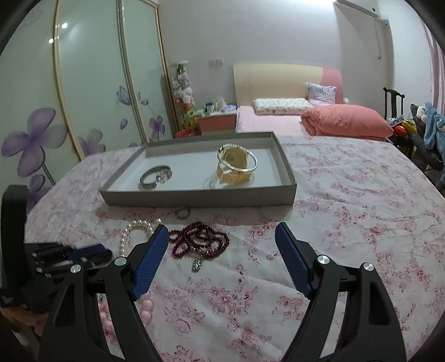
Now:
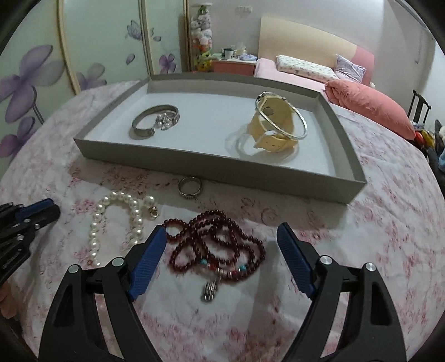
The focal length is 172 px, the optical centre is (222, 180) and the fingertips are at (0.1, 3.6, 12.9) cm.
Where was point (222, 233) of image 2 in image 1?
[202, 233]
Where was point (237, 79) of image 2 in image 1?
[209, 139]
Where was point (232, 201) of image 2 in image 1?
[208, 216]
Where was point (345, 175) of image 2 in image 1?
[284, 186]
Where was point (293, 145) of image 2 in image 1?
[249, 176]
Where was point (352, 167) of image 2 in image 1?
[290, 179]
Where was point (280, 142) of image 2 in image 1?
[235, 176]
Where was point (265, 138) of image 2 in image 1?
[224, 176]
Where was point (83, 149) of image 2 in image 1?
[106, 198]
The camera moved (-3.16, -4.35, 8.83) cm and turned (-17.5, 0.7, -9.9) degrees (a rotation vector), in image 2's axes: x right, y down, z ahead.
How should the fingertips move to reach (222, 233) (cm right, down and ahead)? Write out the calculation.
In image 1: (202, 233)
Lens distortion: small
Corrected for the turn = (202, 233) rotated by (17.5, -0.7, 9.9) degrees = (197, 175)
Shift in y = 175 - 233 = -58 px
Pixels from centre = 175 - 180 = -5 px
Depth = (focal length * move down - pixels from centre * move ahead) / shift = (172 * (-4.35) - (-5) * 8.83) / (-58) = (-748.2 - (-44.15)) / (-58) = -704.05 / (-58) = 12.1 cm
Right of the camera = (x - centre x) * depth / focal length = (222 - 222) * 12.1 / 172 = 0.0 cm
Down from the camera = (y - centre y) * depth / focal length = (233 - 180) * 12.1 / 172 = 3.7 cm
Offset = (right, down, depth) - fingertips = (0.0, 3.7, 12.1) - (0.1, 3.6, 12.9) = (-0.1, 0.1, -0.8) cm
Between the fingers? yes
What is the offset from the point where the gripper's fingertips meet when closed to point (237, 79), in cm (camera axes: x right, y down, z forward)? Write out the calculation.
In image 1: (209, 139)
Lens distortion: too large to triangulate
Estimated depth: about 25.8 cm
Right of the camera: about 2.6 cm
Down from the camera: about -17.3 cm
Offset = (right, down, depth) - fingertips = (2.6, -17.3, 25.8) - (0.1, 3.6, 12.9) = (2.5, -20.9, 12.9) cm
Between the fingers? no
